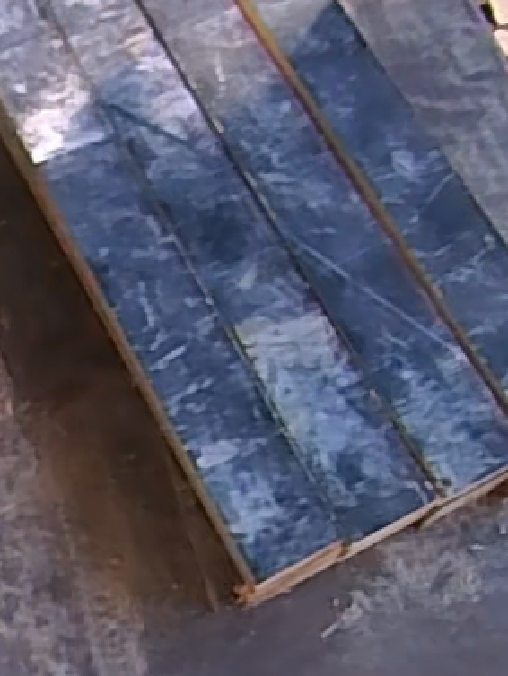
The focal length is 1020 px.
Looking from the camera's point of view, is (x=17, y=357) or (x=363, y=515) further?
(x=17, y=357)

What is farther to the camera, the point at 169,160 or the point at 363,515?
the point at 169,160

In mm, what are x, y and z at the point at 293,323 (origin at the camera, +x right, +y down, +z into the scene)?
(20, -7, 532)

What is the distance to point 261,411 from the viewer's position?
0.511m

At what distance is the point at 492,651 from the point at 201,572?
0.510ft

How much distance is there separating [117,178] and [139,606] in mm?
233

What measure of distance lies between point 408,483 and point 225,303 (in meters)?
0.130

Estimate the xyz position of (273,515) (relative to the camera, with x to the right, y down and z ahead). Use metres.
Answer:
(0.009, 0.086, 0.492)

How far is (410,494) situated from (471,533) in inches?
3.11

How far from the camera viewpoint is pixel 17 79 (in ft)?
1.904

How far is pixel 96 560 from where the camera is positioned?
0.544 meters

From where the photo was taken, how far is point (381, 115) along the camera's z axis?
1.898 ft

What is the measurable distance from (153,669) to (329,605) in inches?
3.86

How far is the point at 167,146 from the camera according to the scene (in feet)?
1.875

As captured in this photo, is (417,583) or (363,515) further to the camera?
(417,583)

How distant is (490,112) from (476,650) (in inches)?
12.98

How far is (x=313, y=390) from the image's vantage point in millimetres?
518

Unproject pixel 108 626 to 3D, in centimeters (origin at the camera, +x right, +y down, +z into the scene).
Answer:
(-7.6, 15.2, 53.1)

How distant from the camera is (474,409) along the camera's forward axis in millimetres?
517

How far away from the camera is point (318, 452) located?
506mm

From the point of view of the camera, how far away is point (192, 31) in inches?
23.47
